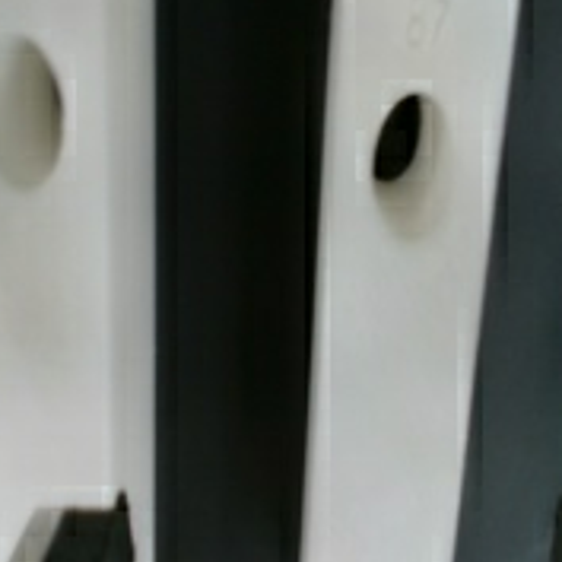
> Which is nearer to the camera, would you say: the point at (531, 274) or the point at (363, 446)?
the point at (363, 446)
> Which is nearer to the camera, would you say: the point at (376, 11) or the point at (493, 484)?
the point at (376, 11)
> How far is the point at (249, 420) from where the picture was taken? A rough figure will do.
13 centimeters
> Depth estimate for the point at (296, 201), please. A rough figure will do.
12 centimeters
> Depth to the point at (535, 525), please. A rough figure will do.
13 centimeters
